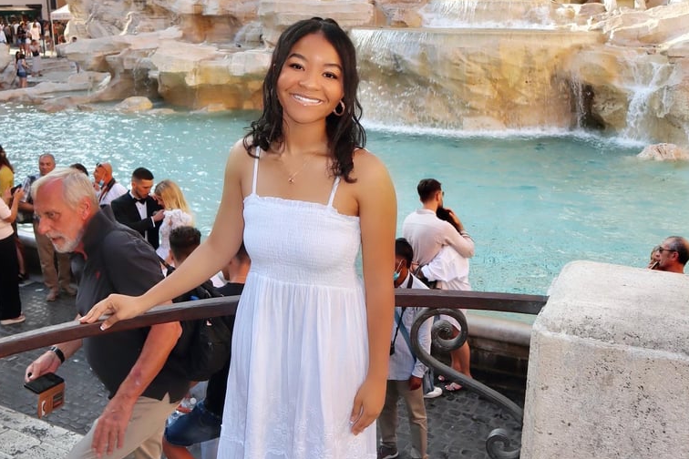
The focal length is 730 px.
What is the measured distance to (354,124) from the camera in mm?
2082

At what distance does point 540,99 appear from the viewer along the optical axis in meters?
15.0

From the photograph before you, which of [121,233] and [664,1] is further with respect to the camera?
[664,1]

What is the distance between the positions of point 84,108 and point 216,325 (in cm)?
1701

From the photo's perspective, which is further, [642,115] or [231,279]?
[642,115]

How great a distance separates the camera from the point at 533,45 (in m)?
14.4

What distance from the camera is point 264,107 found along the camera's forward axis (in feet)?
7.05

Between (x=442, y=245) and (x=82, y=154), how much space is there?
10.3m

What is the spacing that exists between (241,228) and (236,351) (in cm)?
37

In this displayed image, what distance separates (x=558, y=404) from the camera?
167cm

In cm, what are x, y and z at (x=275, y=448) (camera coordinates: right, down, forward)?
(-20, 63, 210)

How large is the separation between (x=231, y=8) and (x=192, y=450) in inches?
706

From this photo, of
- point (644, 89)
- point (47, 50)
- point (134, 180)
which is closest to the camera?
point (134, 180)

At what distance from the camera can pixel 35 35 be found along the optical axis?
28746 millimetres

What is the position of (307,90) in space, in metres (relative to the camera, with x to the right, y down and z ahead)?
(-0.10, -0.37, 1.96)

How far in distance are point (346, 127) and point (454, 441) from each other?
2.87 m

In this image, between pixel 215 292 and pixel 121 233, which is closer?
pixel 121 233

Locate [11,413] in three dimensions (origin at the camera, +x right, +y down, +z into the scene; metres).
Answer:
(-1.72, 0.95, 3.79)

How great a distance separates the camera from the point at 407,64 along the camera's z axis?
15.0m

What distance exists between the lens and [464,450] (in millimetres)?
4278

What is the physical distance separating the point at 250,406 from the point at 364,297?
44cm

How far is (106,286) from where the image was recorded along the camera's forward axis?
2477mm

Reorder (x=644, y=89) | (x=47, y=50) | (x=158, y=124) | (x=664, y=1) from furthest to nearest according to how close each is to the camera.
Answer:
1. (x=47, y=50)
2. (x=664, y=1)
3. (x=158, y=124)
4. (x=644, y=89)
